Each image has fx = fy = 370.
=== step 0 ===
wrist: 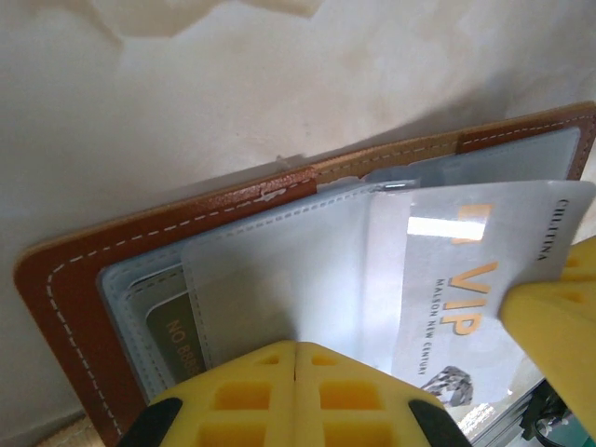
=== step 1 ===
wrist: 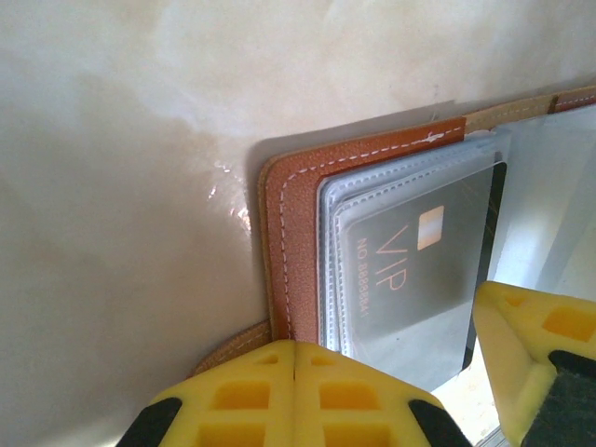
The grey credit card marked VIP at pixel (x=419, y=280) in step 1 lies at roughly 11 cm from the camera.
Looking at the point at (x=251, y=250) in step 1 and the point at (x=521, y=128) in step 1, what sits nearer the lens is the point at (x=251, y=250) in step 1.
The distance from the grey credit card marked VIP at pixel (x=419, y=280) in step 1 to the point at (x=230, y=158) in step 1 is 7 cm.
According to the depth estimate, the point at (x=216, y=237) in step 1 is 7 cm from the camera.
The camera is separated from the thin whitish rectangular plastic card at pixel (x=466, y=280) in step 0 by 10 cm.
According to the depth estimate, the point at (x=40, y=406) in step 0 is 7 cm from the camera.
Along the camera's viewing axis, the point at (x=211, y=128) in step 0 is 7 cm out.
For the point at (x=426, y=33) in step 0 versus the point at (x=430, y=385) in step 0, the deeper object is the point at (x=430, y=385) in step 0.
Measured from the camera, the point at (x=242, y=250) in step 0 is 7 cm away.
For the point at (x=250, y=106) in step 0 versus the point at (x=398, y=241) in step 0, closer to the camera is the point at (x=250, y=106) in step 0.
